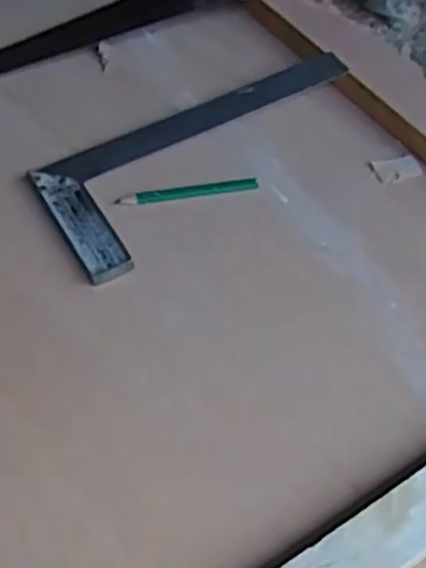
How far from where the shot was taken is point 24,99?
0.886 m

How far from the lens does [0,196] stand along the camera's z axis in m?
0.810

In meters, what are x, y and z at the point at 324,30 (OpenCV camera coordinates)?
(0.134, -0.300, 0.938)

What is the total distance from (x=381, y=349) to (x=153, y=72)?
0.443 meters

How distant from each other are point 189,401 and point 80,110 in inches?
15.42

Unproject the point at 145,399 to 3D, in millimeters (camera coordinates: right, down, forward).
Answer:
(-54, 94, 649)

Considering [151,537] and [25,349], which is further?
[25,349]

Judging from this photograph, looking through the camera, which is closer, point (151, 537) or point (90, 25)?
point (151, 537)

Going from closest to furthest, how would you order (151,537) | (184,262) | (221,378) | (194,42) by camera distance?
(151,537)
(221,378)
(184,262)
(194,42)

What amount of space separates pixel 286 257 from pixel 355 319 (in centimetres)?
9.1

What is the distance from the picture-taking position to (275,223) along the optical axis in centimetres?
76.4

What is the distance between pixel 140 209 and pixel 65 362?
0.183 metres

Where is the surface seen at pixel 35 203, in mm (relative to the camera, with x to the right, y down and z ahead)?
(-170, -77, 792)

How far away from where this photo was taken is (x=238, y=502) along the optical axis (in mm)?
581

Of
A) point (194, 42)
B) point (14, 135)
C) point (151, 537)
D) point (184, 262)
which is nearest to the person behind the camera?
point (151, 537)

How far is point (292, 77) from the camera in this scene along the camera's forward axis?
868mm

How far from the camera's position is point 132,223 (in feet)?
2.543

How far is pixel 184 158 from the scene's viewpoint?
807mm

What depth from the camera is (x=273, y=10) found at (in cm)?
93.6

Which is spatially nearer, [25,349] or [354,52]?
[25,349]

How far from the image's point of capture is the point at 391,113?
0.834 m

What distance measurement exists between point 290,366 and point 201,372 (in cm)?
7.4

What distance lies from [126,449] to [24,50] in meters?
0.512
